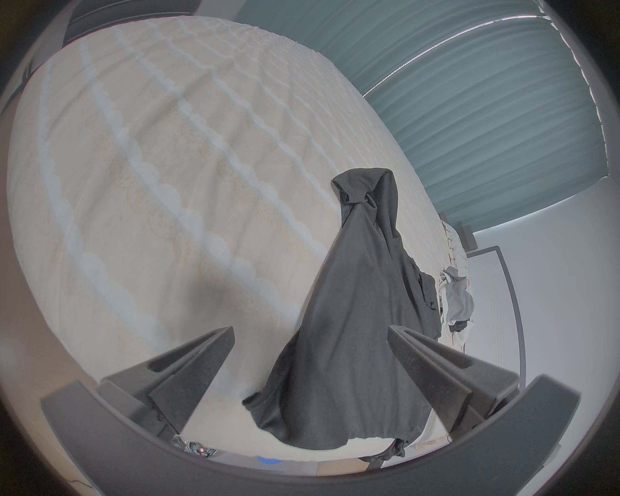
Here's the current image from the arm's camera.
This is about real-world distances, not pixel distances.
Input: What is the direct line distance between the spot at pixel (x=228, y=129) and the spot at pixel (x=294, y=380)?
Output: 25 centimeters
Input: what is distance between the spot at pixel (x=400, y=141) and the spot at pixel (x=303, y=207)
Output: 154 centimeters
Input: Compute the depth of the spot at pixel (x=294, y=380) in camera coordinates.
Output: 11 centimeters
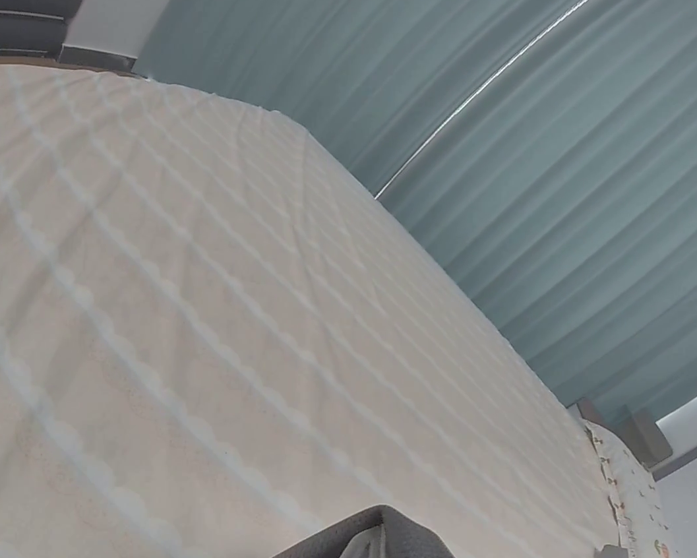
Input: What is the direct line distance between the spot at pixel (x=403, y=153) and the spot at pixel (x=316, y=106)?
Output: 45 centimeters
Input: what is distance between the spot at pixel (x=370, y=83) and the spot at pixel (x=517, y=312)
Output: 115 centimeters
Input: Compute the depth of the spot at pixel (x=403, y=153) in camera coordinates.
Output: 140 centimeters
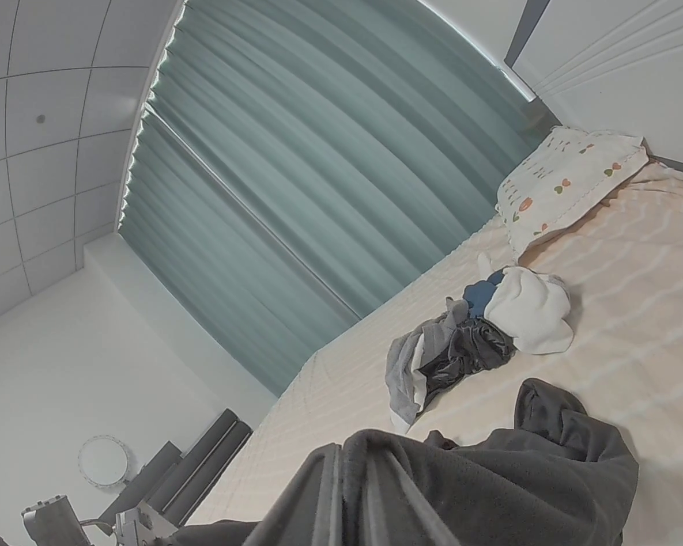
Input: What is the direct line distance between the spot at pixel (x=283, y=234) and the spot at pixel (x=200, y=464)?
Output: 222 centimeters
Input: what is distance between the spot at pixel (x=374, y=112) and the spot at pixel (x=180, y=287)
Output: 261 centimeters
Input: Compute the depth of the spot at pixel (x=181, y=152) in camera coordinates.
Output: 220 centimeters
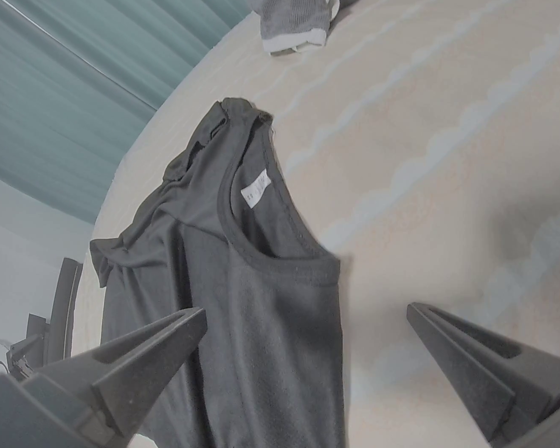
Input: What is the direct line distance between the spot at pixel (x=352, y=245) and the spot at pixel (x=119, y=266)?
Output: 44 centimeters
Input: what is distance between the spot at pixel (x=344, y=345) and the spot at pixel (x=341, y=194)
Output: 9 centimeters
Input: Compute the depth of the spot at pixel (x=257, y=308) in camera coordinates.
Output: 14 centimeters
